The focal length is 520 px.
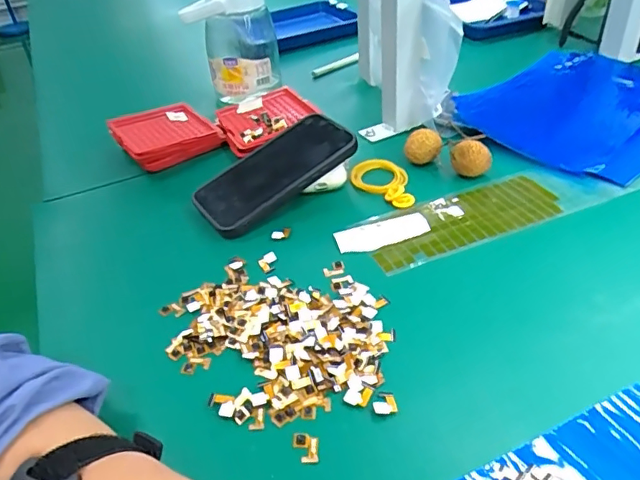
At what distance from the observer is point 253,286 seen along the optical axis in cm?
40.5

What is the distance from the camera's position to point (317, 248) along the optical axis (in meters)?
0.447

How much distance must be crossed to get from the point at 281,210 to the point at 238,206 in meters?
0.040

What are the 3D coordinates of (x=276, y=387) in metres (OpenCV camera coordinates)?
(-0.028, 0.095, 0.330)

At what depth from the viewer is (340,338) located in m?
0.357

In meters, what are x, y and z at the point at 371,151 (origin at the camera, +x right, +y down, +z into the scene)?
(0.058, -0.099, 0.585)

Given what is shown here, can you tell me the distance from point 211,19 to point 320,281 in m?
0.390

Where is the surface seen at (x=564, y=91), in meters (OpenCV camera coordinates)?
(0.311, -0.190, 0.680)

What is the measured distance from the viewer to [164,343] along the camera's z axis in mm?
369

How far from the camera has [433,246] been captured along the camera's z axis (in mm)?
444

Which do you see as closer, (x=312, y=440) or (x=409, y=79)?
(x=312, y=440)

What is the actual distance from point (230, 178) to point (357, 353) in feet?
0.769

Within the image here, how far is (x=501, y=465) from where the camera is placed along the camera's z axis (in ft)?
0.951

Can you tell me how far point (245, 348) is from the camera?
0.357 metres

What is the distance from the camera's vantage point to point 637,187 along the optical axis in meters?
0.485

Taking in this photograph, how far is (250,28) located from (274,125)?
190 millimetres

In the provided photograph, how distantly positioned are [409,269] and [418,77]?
0.249 m

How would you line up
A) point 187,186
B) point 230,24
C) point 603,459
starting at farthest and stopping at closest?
point 230,24
point 187,186
point 603,459

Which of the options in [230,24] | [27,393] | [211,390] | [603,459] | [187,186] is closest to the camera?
[27,393]

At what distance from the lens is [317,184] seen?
0.494 meters

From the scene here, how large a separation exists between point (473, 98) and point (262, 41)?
32.1 cm

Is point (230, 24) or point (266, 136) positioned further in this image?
point (230, 24)

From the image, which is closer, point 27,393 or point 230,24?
point 27,393
